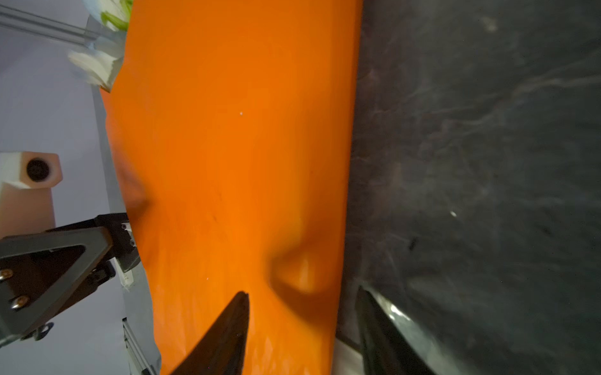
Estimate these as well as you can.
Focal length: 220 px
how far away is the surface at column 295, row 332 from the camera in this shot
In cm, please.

11.2 cm, roughly.

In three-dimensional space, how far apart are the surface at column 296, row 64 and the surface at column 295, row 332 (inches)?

Around 4.6 in, point to point.

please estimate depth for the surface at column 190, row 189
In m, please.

It's about 0.134 m away.

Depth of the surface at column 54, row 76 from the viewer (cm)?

Depth: 52.2 cm.

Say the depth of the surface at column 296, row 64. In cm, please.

Close to 7.5 cm.

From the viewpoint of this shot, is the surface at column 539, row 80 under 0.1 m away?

yep

